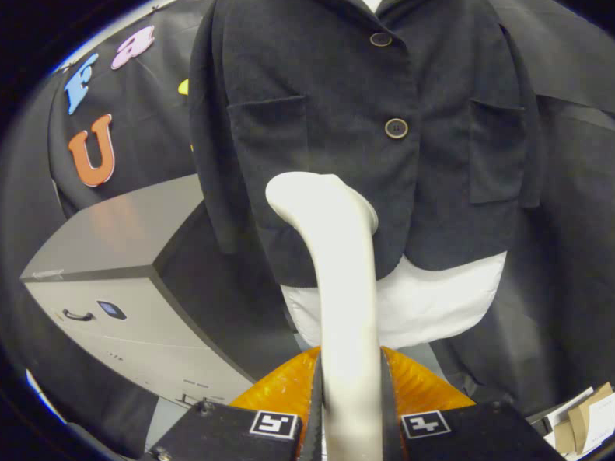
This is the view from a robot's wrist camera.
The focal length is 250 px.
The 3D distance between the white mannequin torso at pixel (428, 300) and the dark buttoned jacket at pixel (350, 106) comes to 11 inches.
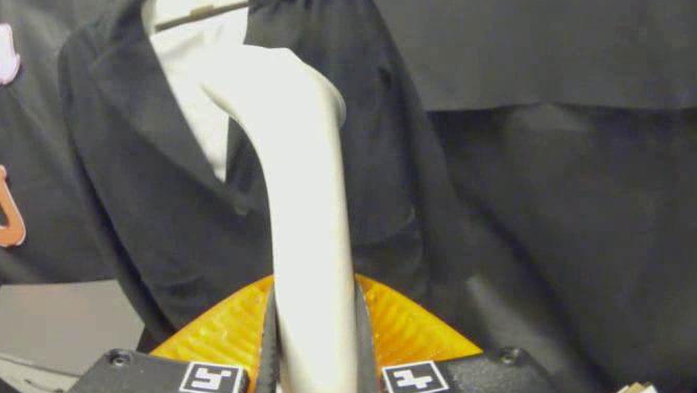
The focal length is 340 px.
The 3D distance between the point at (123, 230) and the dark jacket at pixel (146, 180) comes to 3 inches.
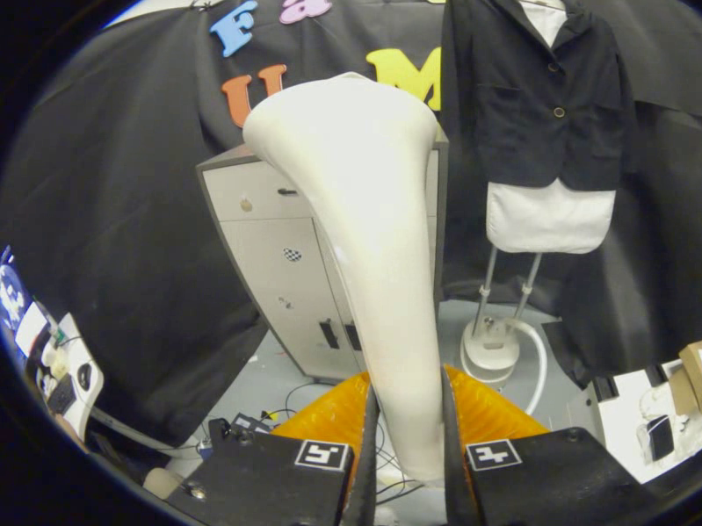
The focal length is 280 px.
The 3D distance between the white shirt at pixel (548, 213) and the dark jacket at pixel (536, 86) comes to 12 inches.
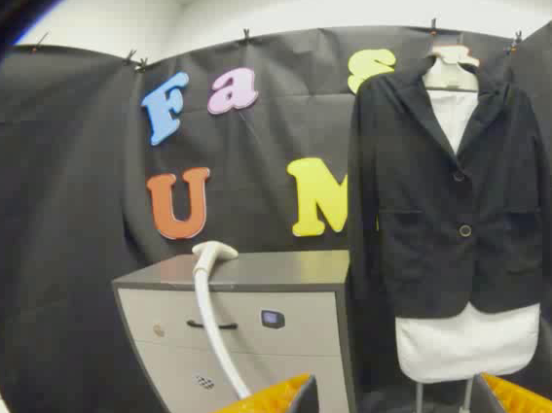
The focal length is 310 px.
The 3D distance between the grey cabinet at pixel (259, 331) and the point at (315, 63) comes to 41 inches.
